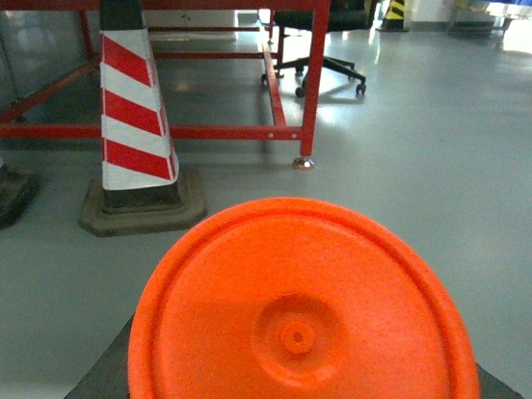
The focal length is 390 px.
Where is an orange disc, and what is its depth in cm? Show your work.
Position in the image: (288, 312)
Edges: (137, 311), (456, 311)
Size in pixels = 456 - 137 = 319 px
Real size ≈ 5.4 cm
Depth = focal length * real size / size in pixels = 390 * 5.4 / 319 = 6.6 cm
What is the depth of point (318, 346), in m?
0.067
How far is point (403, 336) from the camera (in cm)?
6.5
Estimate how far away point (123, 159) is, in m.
1.082
